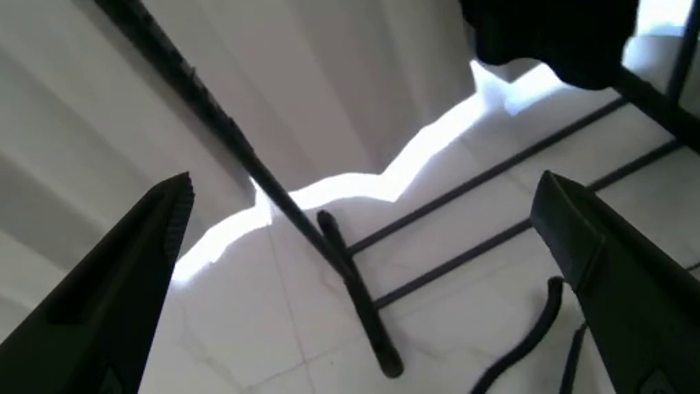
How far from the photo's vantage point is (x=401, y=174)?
1.028 metres

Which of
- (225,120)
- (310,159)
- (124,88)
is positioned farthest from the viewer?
(310,159)

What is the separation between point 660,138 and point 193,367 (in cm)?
104.5

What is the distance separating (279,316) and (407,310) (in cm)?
27.1

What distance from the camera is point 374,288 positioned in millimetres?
909

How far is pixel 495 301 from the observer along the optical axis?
822 millimetres

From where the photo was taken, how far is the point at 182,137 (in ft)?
3.010

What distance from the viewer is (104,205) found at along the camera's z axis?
0.885 metres

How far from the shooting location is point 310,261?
0.985 meters

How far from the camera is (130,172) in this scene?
88.6cm

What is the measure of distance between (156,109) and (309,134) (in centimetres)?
31.7

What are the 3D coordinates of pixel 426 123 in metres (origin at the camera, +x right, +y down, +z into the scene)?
(0.176, -0.169, 1.045)

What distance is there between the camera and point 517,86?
41.27 inches

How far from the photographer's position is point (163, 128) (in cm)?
88.2

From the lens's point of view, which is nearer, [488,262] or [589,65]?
[589,65]

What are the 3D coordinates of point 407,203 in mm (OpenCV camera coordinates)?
(124, 14, 984)

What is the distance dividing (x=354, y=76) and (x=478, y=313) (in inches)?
20.10

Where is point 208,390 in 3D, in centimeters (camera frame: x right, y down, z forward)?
(-28.7, 39.5, 89.3)

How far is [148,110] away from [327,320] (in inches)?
21.26

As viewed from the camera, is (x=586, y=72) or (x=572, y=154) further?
(x=572, y=154)

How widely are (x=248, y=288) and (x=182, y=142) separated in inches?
13.82

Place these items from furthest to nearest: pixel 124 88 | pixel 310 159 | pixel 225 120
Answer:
pixel 310 159 > pixel 124 88 > pixel 225 120
